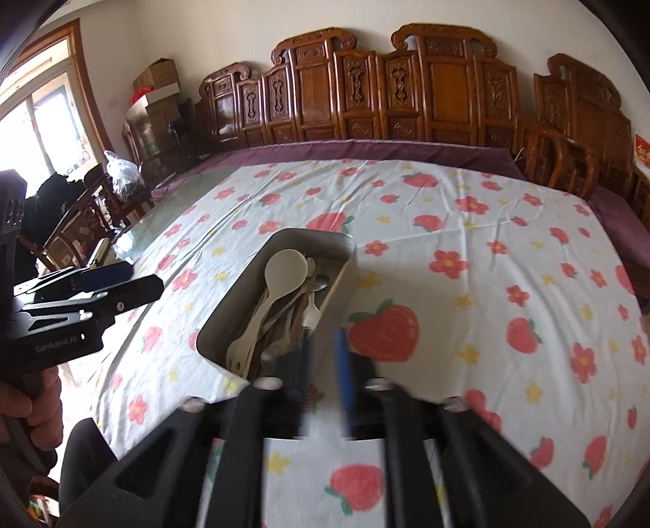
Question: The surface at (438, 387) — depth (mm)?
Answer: Around 207 mm.

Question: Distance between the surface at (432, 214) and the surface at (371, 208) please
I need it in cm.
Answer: Around 11.1 cm.

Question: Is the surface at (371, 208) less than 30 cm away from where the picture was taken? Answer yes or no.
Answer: No.

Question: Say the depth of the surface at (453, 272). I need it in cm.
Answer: Around 30.3 cm.

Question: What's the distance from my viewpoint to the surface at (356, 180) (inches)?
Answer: Around 20.9 in.

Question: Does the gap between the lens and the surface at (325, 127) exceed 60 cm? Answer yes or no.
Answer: Yes.

